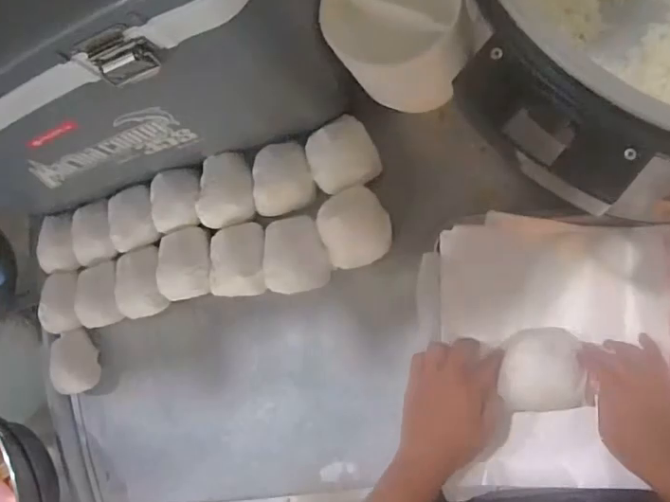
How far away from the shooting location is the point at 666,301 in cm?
52.7

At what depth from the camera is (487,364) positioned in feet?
1.856

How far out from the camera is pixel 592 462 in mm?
537

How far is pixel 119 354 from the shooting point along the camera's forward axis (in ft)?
2.467

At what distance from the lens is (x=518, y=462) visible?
1.881ft

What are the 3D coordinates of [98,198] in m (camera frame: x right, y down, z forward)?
(-0.322, -0.075, 0.726)

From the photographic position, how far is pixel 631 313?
1.803 ft

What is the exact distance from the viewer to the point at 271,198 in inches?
26.16

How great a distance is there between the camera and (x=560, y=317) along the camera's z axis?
58.2cm

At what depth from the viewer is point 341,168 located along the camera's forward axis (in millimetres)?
640
